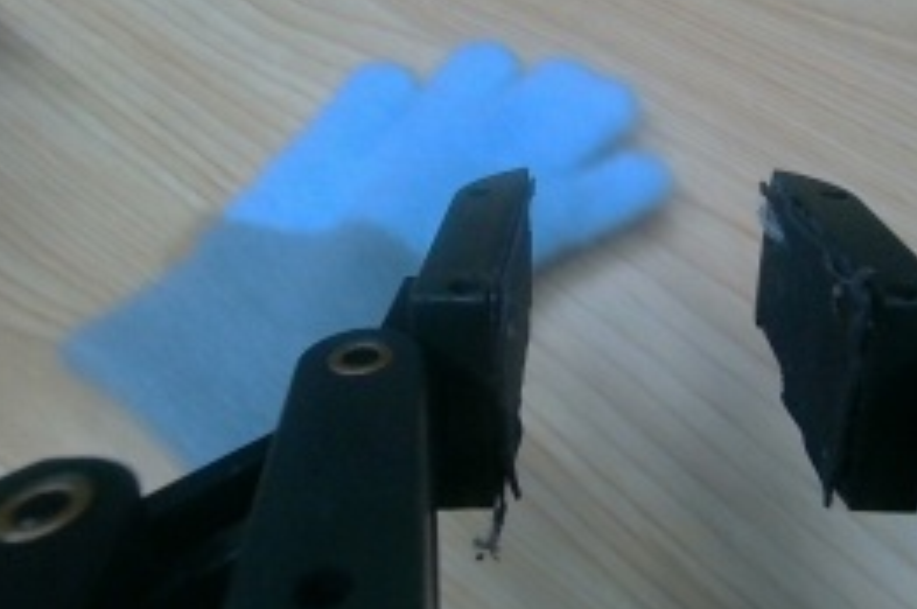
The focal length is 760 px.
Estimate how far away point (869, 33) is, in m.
0.222
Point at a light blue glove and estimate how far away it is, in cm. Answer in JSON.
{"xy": [292, 271], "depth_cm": 16.0}
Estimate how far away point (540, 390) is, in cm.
16.2
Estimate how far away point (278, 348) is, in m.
0.148
